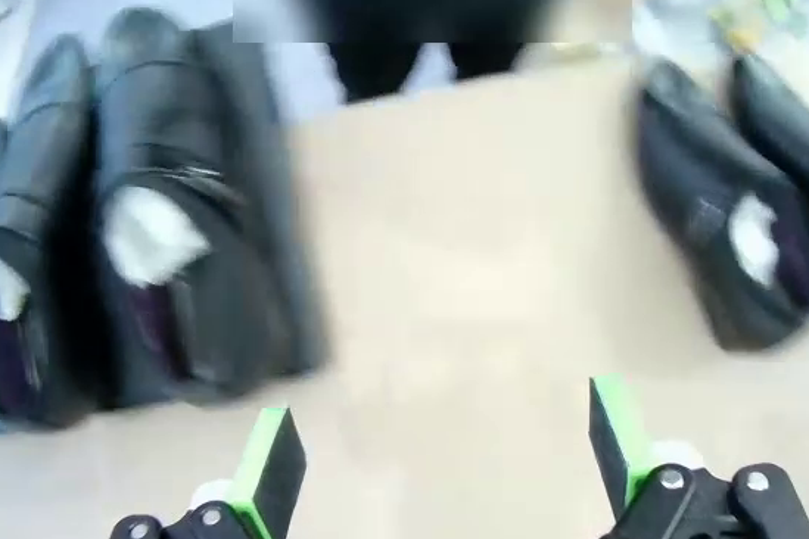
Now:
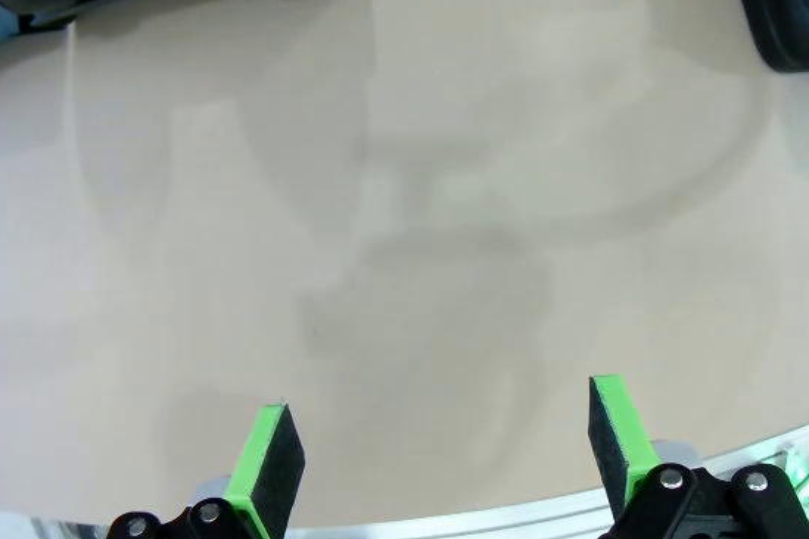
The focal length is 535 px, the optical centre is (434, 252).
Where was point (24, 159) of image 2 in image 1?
[68, 506]
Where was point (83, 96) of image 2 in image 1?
[111, 463]
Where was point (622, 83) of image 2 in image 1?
[584, 423]
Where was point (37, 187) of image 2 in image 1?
[83, 531]
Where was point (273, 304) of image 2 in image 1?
out of view
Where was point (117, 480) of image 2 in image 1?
out of view
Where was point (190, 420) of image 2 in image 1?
out of view
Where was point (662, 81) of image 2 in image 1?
hidden
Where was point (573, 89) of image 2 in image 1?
[539, 440]
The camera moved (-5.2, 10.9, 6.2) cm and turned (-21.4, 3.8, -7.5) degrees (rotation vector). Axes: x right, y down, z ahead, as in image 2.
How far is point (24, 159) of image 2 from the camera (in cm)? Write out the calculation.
Match in image 1: (68, 506)
Lens distortion: too large to triangulate
Depth ~ 31.5 cm
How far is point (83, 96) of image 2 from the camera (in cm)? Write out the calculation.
Match in image 1: (111, 463)
Lens distortion: too large to triangulate
Depth ~ 31.4 cm
